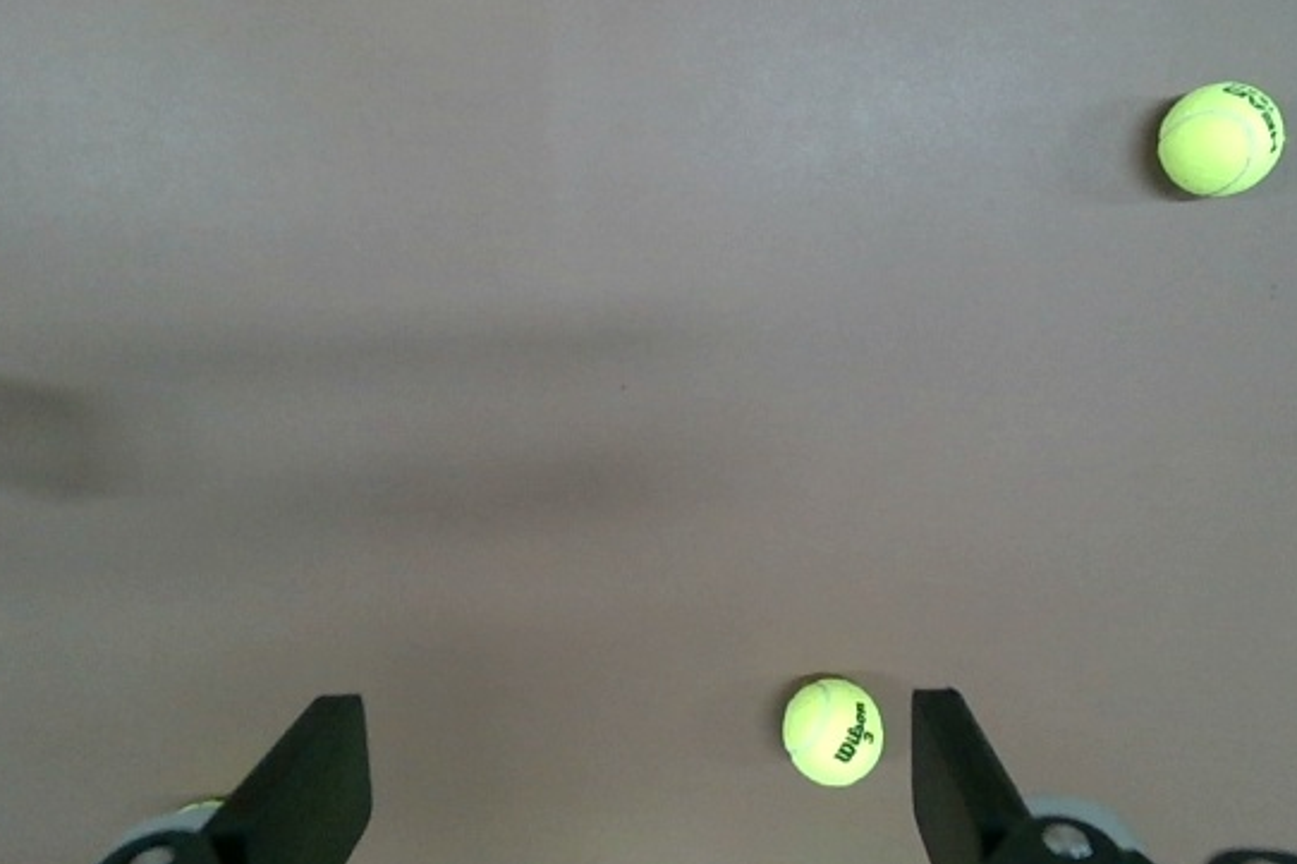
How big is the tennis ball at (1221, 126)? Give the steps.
True span ≈ 6.4 cm
Endpoints: (1221, 84), (1221, 195)
Apparent span = 195 − 84 = 111 px
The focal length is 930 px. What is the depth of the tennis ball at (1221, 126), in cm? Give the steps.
Distance = focal length × true span / apparent span = 930 × 6.4 / 111 = 53.6 cm
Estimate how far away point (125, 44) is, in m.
0.594
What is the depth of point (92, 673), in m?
0.677
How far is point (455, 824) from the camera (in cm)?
69.3
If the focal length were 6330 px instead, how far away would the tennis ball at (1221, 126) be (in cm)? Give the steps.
Distance = focal length × true span / apparent span = 6330 × 6.4 / 111 = 365.0 cm
